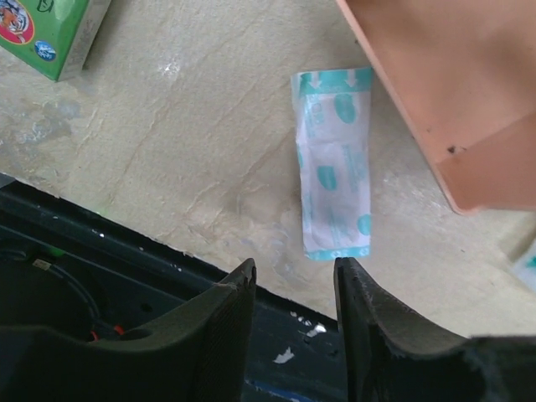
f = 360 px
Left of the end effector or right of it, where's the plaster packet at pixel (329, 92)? right
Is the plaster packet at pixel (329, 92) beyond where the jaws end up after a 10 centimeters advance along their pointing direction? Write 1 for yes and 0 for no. 0
